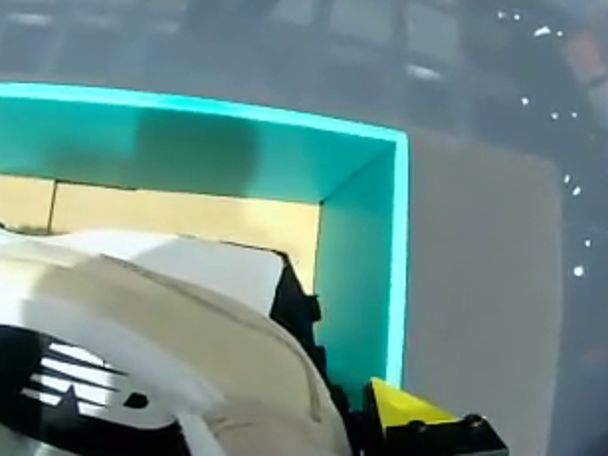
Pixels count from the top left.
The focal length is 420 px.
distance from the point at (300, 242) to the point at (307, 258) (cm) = 1.4
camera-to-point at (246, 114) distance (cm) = 18.8
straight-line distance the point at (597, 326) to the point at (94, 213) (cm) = 56.2
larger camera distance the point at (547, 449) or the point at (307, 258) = point at (547, 449)
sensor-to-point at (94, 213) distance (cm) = 29.0
